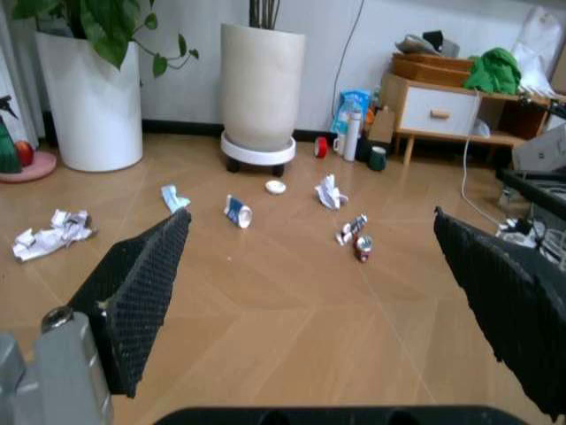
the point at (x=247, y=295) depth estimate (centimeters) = 82
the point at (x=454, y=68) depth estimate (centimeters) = 166
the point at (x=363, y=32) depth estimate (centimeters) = 178
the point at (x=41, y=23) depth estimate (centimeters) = 117
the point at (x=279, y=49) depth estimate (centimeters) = 122
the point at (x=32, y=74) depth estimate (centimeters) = 135
